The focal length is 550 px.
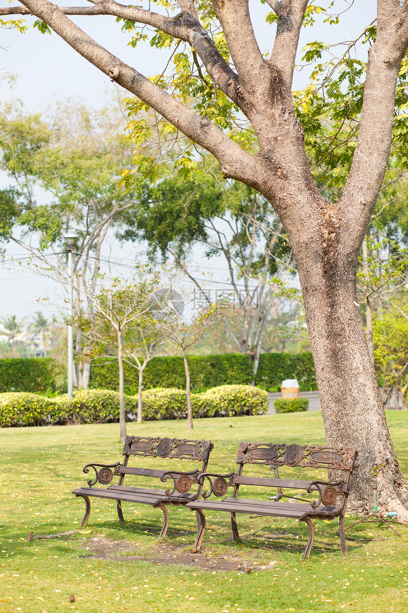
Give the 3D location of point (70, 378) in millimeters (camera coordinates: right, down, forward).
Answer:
(-4346, 2324, 18031)

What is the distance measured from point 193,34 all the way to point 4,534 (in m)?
5.62

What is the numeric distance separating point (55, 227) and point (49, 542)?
20313 mm

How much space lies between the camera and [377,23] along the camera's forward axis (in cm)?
586

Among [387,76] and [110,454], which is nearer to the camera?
[387,76]

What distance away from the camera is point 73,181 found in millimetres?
23719

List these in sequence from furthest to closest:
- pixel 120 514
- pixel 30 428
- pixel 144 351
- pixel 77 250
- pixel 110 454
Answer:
1. pixel 77 250
2. pixel 144 351
3. pixel 30 428
4. pixel 110 454
5. pixel 120 514

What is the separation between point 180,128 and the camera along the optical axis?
578 centimetres

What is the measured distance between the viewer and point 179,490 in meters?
4.94

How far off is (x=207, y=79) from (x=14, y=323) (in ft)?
241

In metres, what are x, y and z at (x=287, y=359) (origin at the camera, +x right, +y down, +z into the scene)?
(4.31, 2.71, 28.67)

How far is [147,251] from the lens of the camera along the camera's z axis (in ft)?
90.2

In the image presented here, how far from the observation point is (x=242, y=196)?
23.7 meters

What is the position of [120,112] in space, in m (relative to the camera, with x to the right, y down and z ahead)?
(-3.86, -8.97, 25.70)

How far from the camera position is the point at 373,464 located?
5223 millimetres

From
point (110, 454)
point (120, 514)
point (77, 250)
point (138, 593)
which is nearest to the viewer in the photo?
point (138, 593)

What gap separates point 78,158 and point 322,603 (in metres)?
23.0

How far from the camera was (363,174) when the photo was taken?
5551 millimetres

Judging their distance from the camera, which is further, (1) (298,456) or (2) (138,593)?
(1) (298,456)

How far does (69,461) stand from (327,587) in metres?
6.95

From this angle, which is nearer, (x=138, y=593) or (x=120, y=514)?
(x=138, y=593)

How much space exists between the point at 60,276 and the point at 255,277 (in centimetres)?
531

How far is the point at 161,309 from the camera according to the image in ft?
54.5
